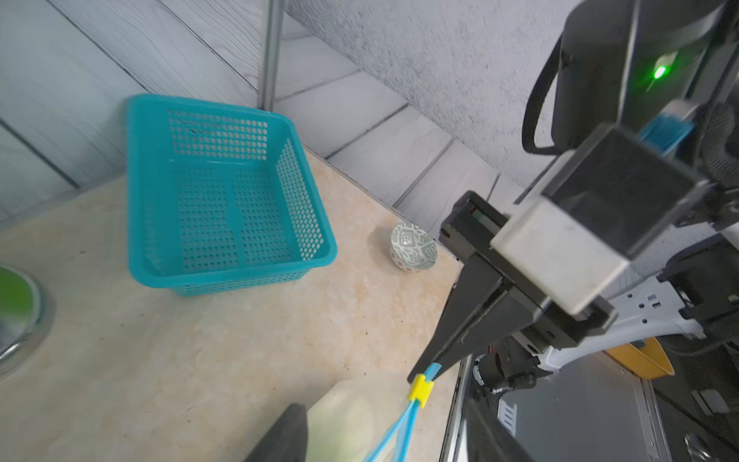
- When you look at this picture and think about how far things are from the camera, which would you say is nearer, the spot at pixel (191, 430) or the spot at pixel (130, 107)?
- the spot at pixel (191, 430)
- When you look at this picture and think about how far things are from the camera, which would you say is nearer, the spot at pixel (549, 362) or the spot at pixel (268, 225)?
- the spot at pixel (549, 362)
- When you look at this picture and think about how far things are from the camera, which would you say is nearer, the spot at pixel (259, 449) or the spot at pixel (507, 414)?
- the spot at pixel (259, 449)
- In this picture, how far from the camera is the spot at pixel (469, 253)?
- about 15.9 cm
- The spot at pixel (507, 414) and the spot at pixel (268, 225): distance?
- about 56.8 cm
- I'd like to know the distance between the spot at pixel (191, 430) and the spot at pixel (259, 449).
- about 37.5 cm
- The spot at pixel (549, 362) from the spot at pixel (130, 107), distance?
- about 73.8 cm
